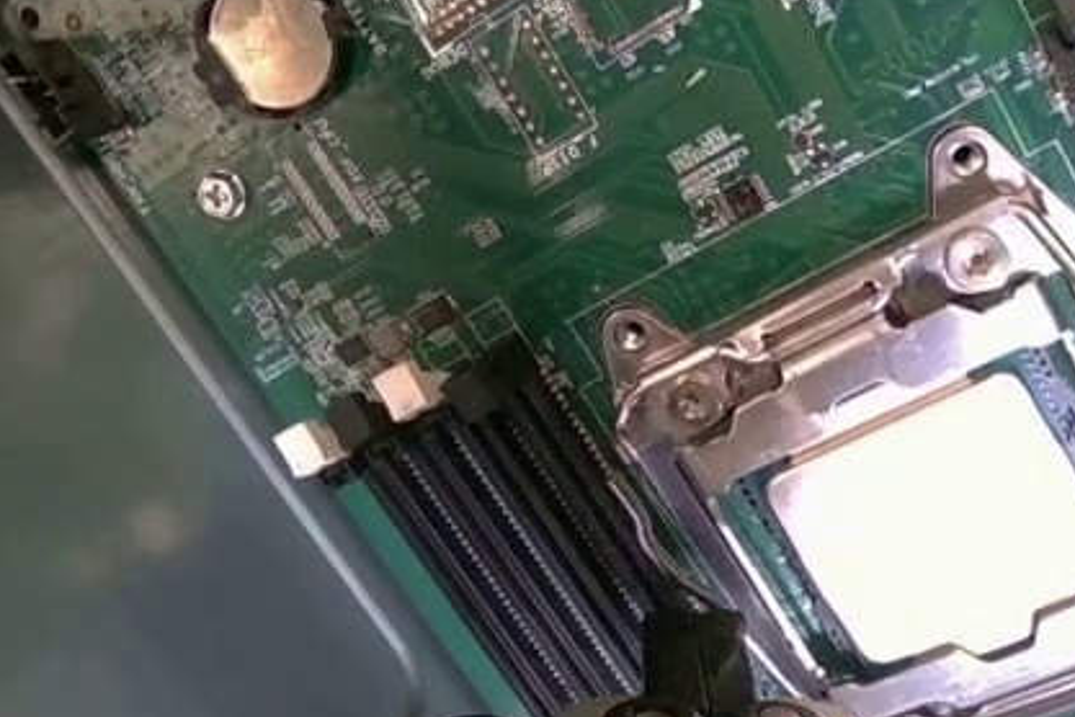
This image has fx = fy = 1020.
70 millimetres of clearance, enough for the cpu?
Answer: yes
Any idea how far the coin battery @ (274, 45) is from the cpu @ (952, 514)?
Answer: 123 millimetres
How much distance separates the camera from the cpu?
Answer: 153 millimetres
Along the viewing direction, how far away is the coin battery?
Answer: 150 millimetres
